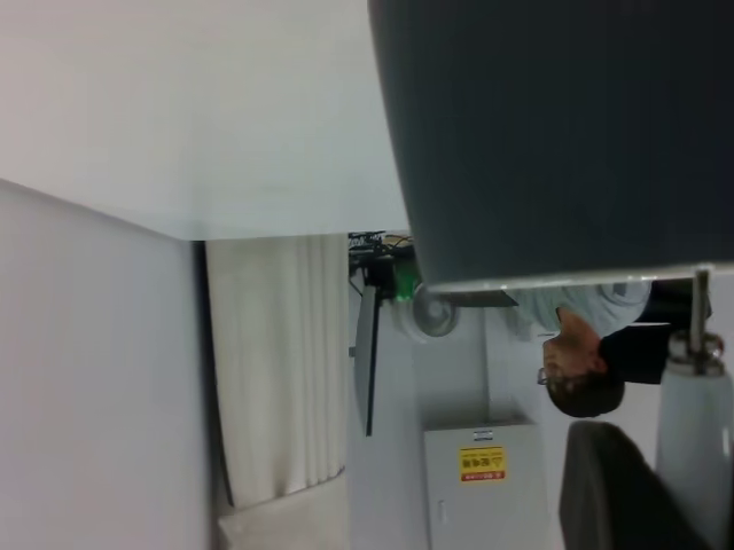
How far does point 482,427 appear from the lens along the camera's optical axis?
329.7cm

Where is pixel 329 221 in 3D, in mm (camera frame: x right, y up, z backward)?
(-32, 61, -707)

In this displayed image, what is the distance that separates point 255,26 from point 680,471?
0.575ft

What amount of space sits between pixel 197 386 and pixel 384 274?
1.477m

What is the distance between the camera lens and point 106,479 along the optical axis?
0.592m

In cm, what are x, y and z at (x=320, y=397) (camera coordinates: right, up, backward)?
(-5.4, -15.2, -91.7)

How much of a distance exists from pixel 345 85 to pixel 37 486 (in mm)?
366

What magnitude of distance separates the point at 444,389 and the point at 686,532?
131.24 inches

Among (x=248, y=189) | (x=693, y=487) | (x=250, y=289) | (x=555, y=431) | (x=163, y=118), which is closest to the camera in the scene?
(x=693, y=487)

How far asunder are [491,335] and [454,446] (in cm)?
55.6

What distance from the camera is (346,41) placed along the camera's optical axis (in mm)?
235

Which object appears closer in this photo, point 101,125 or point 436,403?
point 101,125

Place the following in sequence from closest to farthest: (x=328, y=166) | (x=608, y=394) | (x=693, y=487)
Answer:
1. (x=693, y=487)
2. (x=328, y=166)
3. (x=608, y=394)

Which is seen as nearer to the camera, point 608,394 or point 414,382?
point 608,394

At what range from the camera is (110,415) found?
0.610 metres

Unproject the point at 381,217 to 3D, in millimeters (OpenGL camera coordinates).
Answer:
(19, 63, -675)

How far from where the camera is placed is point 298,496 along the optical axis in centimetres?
91.3

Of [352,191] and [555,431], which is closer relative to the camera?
[352,191]

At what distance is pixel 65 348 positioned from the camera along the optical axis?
0.531m

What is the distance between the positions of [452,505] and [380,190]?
9.895 ft

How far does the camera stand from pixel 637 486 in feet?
0.322

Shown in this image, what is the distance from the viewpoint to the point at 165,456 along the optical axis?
74.8 centimetres

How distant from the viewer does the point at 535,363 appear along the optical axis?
3.338 m
